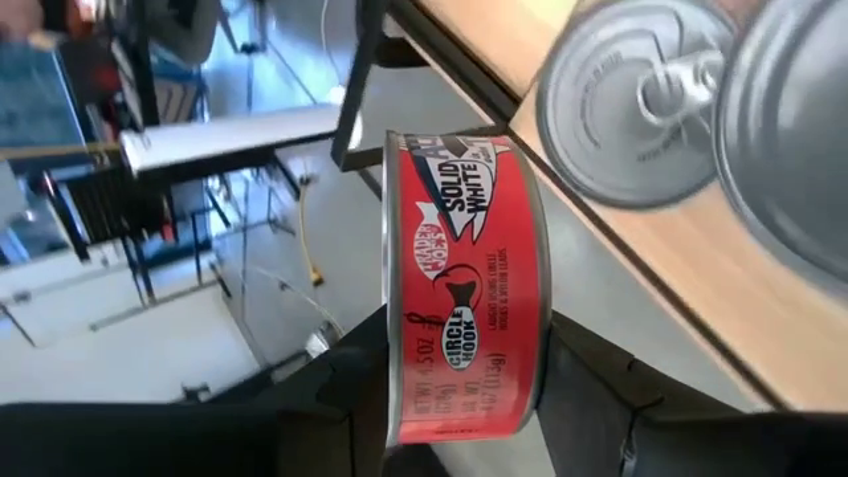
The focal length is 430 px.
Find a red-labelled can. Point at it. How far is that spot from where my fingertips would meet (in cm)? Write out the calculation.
Where the fingertips would meet: at (467, 317), depth ≈ 11.0 cm
Red-labelled can: at (467, 260), depth ≈ 8.9 cm
Ahead = object depth - fingertip depth = 8.9 - 11.0 = -2.1 cm
Right of the fingertips ≈ -0.2 cm
Down from the fingertips ≈ -1.5 cm
Total distance = sqrt(ahead^2 + right^2 + down^2) = sqrt((-2.1)^2 + (-0.2)^2 + (-1.5)^2) = 2.6 cm
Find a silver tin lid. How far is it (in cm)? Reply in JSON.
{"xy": [637, 163], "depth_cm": 17.7}
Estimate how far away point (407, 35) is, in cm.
38.3
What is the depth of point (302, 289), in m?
3.168
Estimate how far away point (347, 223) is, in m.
2.345
